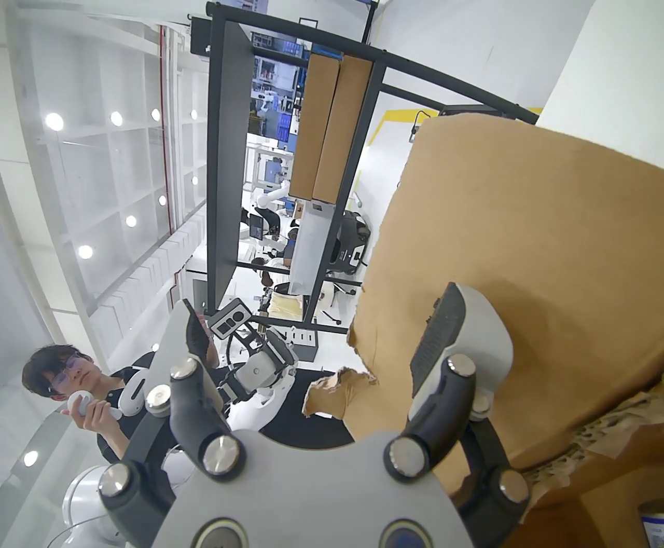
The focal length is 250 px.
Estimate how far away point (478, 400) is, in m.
0.075
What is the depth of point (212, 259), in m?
0.681
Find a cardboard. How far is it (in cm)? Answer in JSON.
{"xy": [323, 69], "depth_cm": 51.5}
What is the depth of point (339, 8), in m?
2.860
